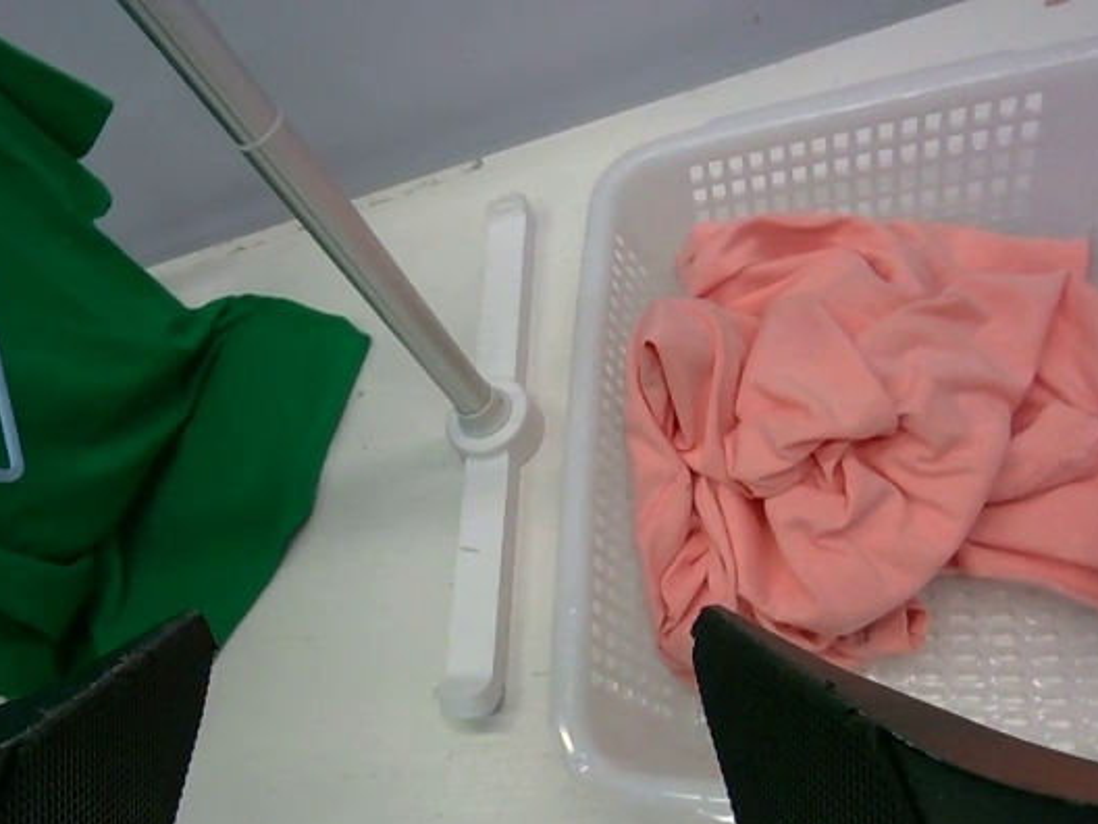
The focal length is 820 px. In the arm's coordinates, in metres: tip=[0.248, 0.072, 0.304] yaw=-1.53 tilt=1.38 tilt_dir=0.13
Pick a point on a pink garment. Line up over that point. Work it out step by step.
Pink garment: pixel (870, 400)
Where the gripper would land: (666, 783)
Offset right in the picture ~ 0.102 m
Offset up in the picture ~ 0.152 m
Picture right, in the arm's axes = (cos(yaw), sin(yaw)) = (cos(-1.53), sin(-1.53)) = (0.041, -0.999)
Picture up, in the arm's axes = (-sin(yaw), cos(yaw)) = (0.999, 0.041)
Move = offset right * picture right + offset up * picture up = 0.102 * (0.041, -0.999) + 0.152 * (0.999, 0.041) = (0.156, -0.096) m
New position = tip + move = (0.248, 0.072) + (0.156, -0.096) = (0.404, -0.024) m
Length of the move = sqrt(0.156**2 + (-0.096)**2) = 0.183 m
Lined up before the move (within 0.02 m)? 0.183 >= 0.02, so no
